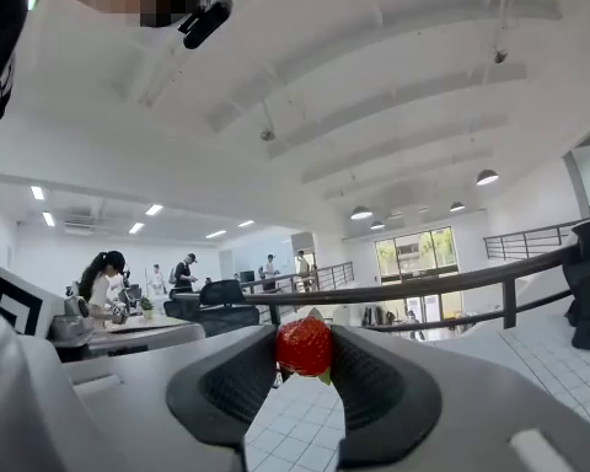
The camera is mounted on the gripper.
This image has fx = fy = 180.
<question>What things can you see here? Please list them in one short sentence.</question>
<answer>I can see a strawberry, dark gripper jaws, railings, ceiling lights, tall windows, a small plant and several people.</answer>
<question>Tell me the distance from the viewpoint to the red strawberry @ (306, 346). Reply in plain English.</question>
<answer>About 0.3 feet.</answer>
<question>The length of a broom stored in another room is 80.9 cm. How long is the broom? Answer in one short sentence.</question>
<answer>The broom is 80.9 cm long.</answer>
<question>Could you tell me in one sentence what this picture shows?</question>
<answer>A gripper holds a piece of fruit in a bright indoor space with a railing, where people are standing or working in the background.</answer>
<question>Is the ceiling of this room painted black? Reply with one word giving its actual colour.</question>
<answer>White.</answer>
